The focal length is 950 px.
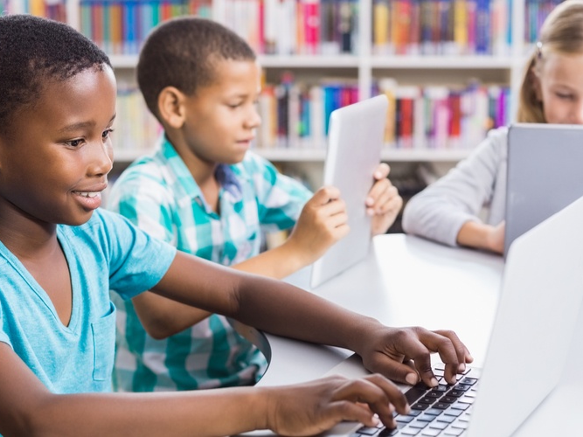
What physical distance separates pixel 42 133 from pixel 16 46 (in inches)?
3.9

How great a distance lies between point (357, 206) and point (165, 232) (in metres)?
0.32

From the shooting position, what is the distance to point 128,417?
2.84 feet

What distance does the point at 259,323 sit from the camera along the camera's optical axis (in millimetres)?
1216

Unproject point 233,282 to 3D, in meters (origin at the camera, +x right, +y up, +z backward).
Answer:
(-0.08, -0.09, -1.25)

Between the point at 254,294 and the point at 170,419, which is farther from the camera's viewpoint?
the point at 254,294

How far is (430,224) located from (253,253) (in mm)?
332

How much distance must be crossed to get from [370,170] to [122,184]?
0.41m

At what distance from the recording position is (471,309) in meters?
1.33

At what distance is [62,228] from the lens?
117 centimetres

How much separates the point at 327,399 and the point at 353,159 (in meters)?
0.67

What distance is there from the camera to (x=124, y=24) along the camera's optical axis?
338cm

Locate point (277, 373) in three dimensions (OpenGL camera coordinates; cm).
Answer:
(-2, -17, -107)

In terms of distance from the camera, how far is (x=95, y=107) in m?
1.05

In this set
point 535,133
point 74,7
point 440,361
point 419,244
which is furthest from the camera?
point 74,7

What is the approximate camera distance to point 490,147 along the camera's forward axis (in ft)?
6.27

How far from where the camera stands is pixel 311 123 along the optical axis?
11.2ft

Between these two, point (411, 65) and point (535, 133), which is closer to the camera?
point (535, 133)

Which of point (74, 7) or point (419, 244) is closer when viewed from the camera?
point (419, 244)

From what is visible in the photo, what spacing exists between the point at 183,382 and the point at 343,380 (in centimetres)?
76

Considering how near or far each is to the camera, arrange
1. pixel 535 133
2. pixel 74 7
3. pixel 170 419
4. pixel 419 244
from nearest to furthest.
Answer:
pixel 170 419, pixel 535 133, pixel 419 244, pixel 74 7

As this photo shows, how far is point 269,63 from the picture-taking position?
338 cm

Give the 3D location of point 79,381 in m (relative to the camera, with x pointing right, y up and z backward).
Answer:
(-0.25, -0.20, -1.13)
